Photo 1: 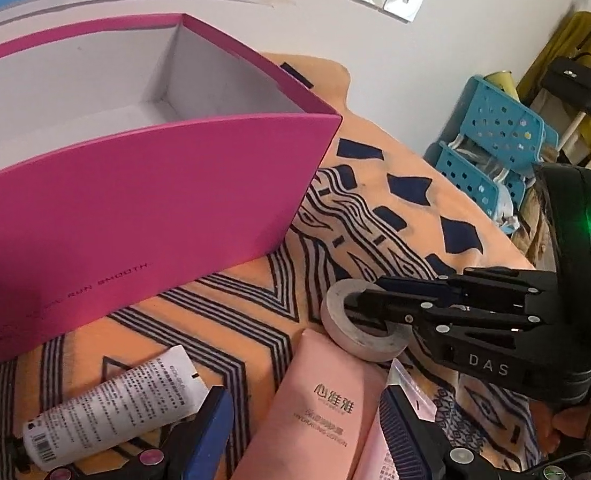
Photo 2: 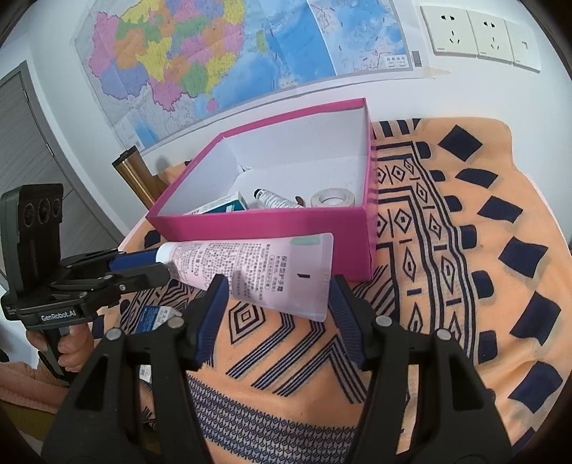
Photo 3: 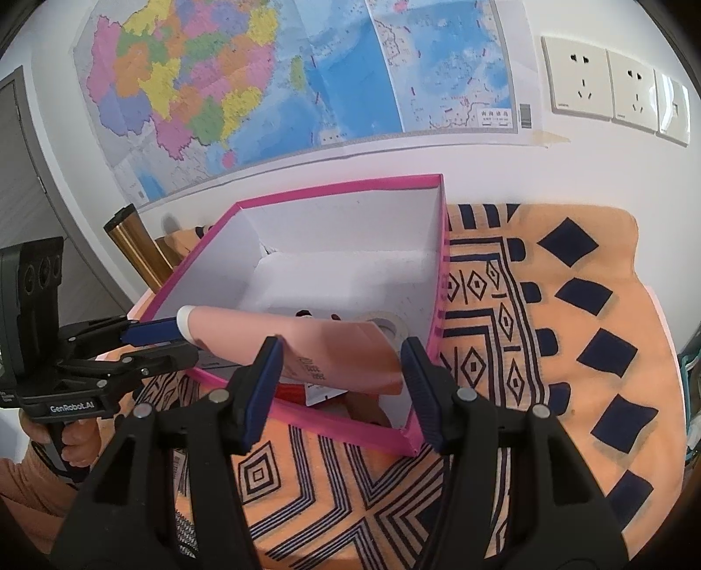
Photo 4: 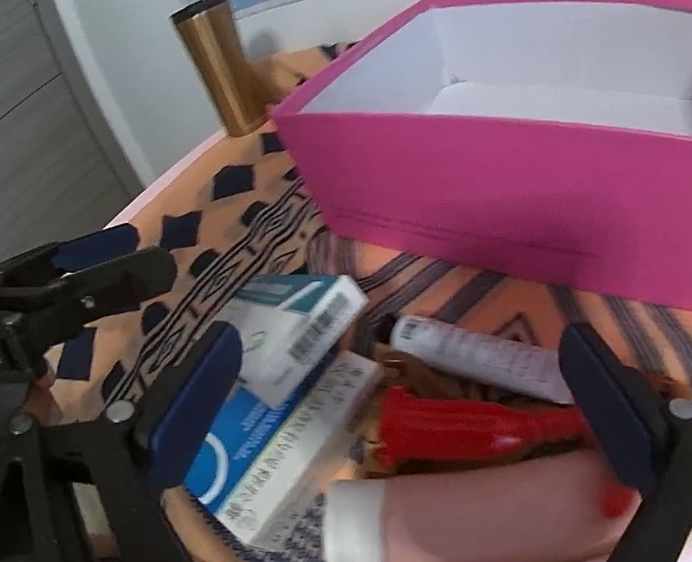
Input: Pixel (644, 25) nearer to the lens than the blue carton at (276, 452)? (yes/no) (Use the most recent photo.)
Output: no
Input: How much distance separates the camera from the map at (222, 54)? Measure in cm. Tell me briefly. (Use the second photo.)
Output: Roughly 32.0 cm from the viewpoint.
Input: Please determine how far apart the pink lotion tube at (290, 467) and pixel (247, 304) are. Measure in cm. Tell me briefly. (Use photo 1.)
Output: Roughly 9.8 cm.
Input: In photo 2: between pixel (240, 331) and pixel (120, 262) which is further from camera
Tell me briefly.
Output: Farther: pixel (240, 331)
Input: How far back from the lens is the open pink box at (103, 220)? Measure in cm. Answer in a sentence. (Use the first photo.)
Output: Its depth is about 11.4 cm.
